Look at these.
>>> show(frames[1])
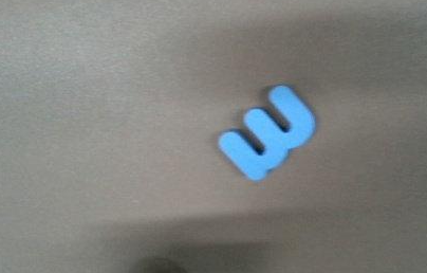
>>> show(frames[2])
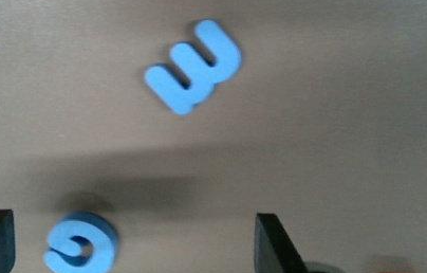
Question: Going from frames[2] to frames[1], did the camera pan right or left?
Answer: Left

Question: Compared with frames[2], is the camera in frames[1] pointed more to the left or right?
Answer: Left

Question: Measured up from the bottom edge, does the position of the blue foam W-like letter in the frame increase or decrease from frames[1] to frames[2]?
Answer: Increase

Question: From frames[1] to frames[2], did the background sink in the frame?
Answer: No

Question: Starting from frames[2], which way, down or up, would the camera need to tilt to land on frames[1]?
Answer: Up

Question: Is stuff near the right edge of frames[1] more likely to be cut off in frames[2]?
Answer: No

